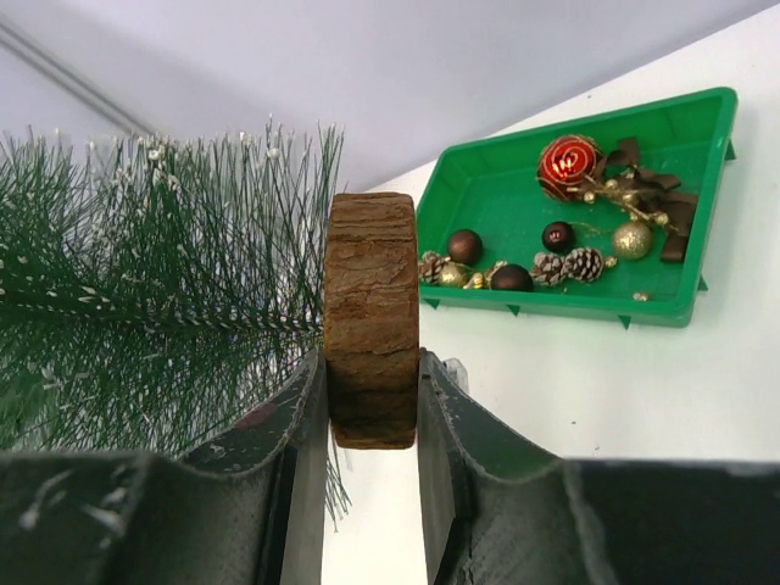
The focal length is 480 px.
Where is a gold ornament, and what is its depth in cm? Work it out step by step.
Pixel: (631, 238)
Edges: (632, 222), (632, 258)
Span in the image = 258 − 222 = 36 px
True span ≈ 3.7 cm
Distance from the camera = focal length × true span / span in the image = 480 × 3.7 / 36 = 49.3 cm
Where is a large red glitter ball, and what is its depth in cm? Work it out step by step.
Pixel: (569, 157)
Edges: (550, 197), (582, 135)
Span in the image = √((582 − 550)² + (197 − 135)²) = 70 px
True span ≈ 7.4 cm
Distance from the camera = focal length × true span / span in the image = 480 × 7.4 / 70 = 50.7 cm
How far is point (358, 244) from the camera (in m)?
0.132
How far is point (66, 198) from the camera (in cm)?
16.7
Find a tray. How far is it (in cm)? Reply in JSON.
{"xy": [483, 189], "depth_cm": 70.3}
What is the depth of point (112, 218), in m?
0.164
